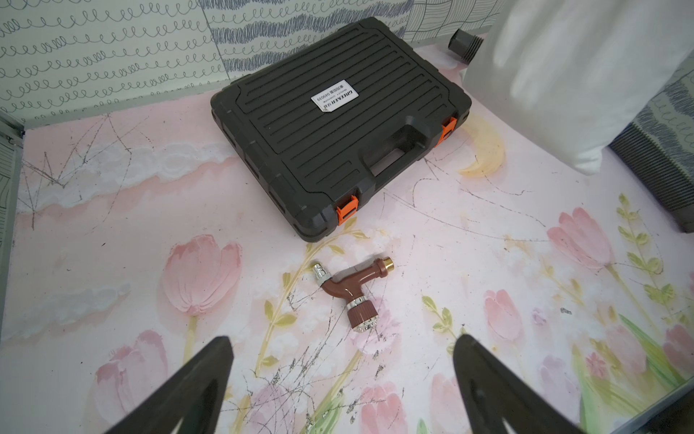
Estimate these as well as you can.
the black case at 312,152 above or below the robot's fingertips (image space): above
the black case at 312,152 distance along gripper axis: 0.29 meters
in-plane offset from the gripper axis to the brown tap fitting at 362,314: right 0.03 meters, down 0.17 meters
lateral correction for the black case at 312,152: left
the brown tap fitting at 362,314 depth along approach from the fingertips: 0.16 meters
